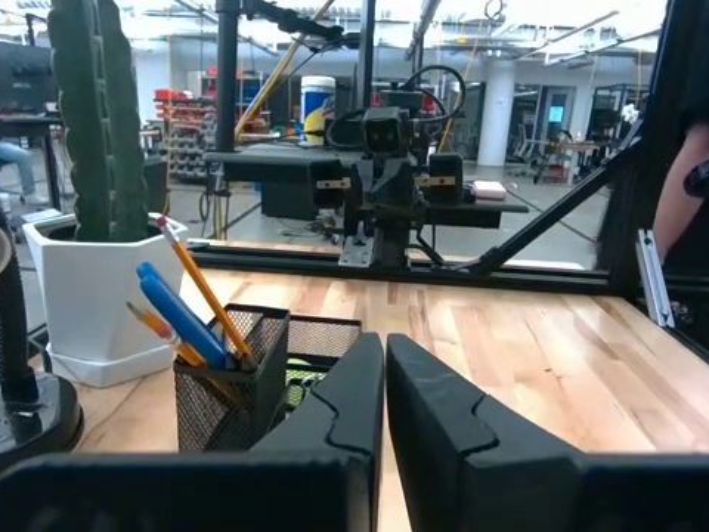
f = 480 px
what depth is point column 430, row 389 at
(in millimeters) 76 mm or so.
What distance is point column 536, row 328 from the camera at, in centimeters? 66.3 cm.
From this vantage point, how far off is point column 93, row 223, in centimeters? Point column 93, row 223 sits about 46.0 cm away.
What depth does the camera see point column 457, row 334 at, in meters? 0.645 m, roughly.
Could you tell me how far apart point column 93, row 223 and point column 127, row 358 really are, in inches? Best guess: 5.6 in.
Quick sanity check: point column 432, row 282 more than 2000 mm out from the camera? no
